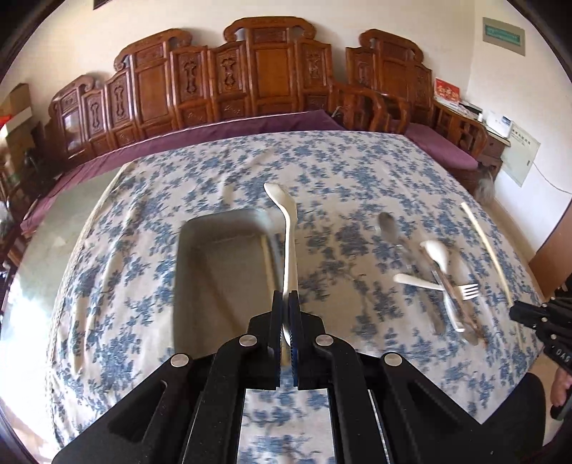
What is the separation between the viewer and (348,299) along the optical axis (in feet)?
0.868

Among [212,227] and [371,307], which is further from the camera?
[212,227]

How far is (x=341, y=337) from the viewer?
0.232 metres

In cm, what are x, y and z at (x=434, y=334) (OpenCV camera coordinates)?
(19.5, 12.0, 22.2)

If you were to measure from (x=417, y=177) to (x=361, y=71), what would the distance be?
1044mm

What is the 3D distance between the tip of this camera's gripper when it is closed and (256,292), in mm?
148

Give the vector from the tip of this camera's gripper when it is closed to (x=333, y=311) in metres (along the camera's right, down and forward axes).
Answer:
(0.058, 0.049, 0.124)

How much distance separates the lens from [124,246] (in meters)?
0.317

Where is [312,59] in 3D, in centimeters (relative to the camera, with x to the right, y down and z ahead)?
(15.4, -105.4, 93.0)

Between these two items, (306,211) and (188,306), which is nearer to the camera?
(188,306)

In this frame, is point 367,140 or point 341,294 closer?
point 341,294

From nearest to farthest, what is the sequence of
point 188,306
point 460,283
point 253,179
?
point 188,306
point 460,283
point 253,179

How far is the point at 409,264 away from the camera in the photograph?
0.977 feet

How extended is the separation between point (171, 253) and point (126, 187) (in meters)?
0.312

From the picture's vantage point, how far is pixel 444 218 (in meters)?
0.367

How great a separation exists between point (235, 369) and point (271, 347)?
0.058 ft

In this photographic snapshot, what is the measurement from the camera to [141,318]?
0.239 metres

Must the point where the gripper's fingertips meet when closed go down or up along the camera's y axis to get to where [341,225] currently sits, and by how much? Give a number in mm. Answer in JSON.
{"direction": "up", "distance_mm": 64}

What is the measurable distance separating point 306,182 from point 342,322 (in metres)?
0.287

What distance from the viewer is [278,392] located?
192 millimetres

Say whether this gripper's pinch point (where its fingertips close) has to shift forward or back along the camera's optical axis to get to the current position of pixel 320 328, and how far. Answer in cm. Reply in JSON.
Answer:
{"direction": "back", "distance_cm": 4.2}

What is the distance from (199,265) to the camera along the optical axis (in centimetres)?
29.8

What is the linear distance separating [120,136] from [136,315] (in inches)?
52.84

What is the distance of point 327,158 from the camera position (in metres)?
0.504

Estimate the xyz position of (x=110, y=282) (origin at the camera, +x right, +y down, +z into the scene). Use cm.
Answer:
(-28.5, 6.4, 26.9)

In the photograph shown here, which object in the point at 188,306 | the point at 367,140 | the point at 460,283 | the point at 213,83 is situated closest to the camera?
the point at 188,306

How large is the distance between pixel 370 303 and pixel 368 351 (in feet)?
0.211
